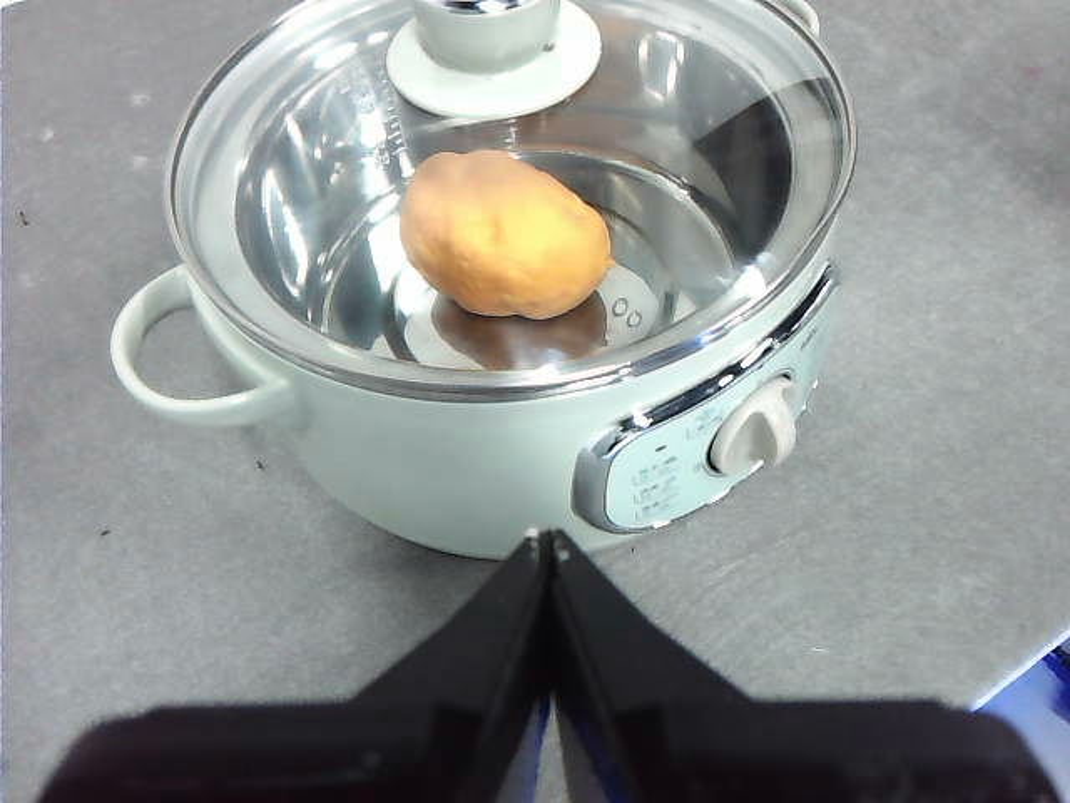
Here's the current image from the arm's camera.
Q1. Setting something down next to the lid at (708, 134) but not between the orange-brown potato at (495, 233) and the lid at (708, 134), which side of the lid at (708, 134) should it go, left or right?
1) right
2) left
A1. 1

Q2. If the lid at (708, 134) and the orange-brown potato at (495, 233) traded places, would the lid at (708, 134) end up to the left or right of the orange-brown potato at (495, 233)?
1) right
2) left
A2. 2

